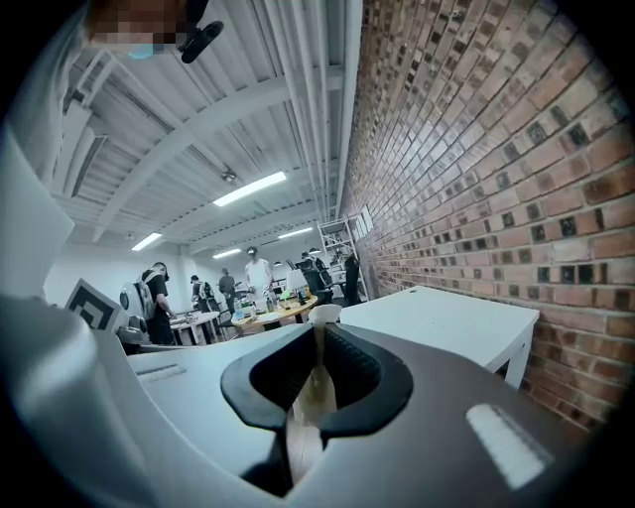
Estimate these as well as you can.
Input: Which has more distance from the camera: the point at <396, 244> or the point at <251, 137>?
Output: The point at <251, 137>
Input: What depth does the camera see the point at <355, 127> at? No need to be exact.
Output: 1.2 meters
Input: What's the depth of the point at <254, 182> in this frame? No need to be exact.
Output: 1.9 meters
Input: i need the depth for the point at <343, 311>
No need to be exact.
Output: 0.9 meters
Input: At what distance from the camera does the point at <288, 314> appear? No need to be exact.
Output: 1.3 meters
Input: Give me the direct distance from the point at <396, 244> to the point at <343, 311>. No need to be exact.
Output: 0.7 meters
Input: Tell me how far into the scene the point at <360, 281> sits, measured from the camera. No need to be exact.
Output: 3.1 meters
